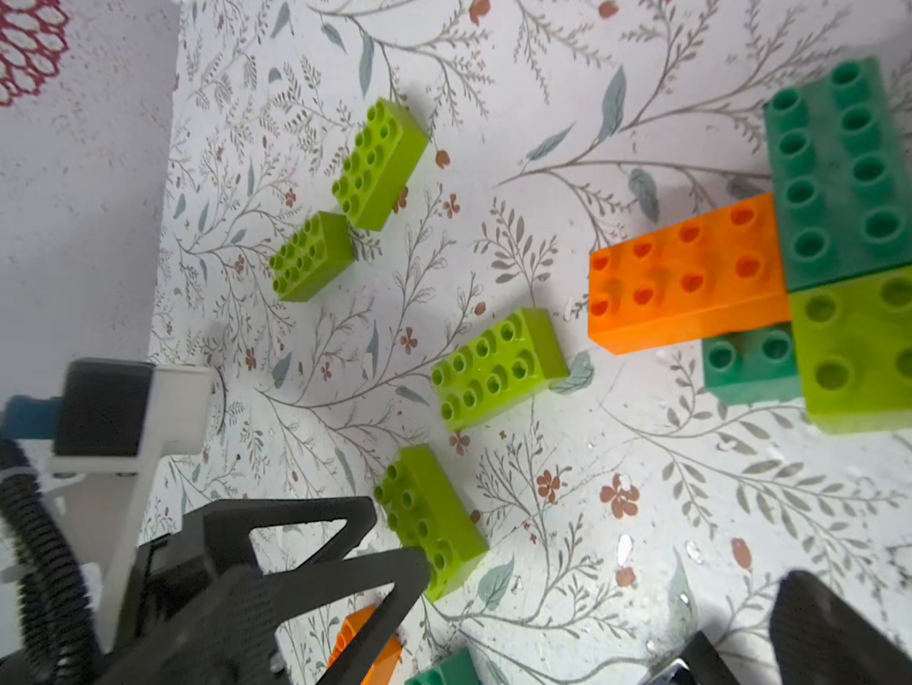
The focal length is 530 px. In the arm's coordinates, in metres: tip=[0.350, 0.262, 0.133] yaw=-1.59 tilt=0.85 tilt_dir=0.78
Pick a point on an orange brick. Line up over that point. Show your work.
Orange brick: at (692, 282)
Where the gripper would land: (738, 484)
Offset right in the picture ~ 0.001 m
Offset up in the picture ~ 0.063 m
Picture right, in the arm's axes = (cos(yaw), sin(yaw)) = (cos(-1.59), sin(-1.59)) = (-0.019, -1.000)
Picture up, in the arm's axes = (-sin(yaw), cos(yaw)) = (1.000, -0.019)
Move = offset right * picture right + offset up * picture up = 0.001 * (-0.019, -1.000) + 0.063 * (1.000, -0.019) = (0.063, -0.002) m
Target = tip + move = (0.350, 0.262) + (0.063, -0.002) = (0.413, 0.260) m
Length of the move = sqrt(0.063**2 + (-0.002)**2) = 0.063 m
Lined up already (within 0.02 m)? 0.063 >= 0.02, so no
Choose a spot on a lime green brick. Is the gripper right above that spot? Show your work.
Lime green brick: at (504, 367)
Where the gripper would land: (738, 484)
Offset right in the picture ~ -0.093 m
Offset up in the picture ~ 0.037 m
Picture right, in the arm's axes = (cos(yaw), sin(yaw)) = (cos(-1.59), sin(-1.59)) = (-0.019, -1.000)
Picture up, in the arm's axes = (-sin(yaw), cos(yaw)) = (1.000, -0.019)
Move = offset right * picture right + offset up * picture up = -0.093 * (-0.019, -1.000) + 0.037 * (1.000, -0.019) = (0.039, 0.092) m
Target = tip + move = (0.350, 0.262) + (0.039, 0.092) = (0.389, 0.354) m
Length of the move = sqrt(0.039**2 + 0.092**2) = 0.100 m
Lined up (within 0.02 m)? 0.100 >= 0.02, so no
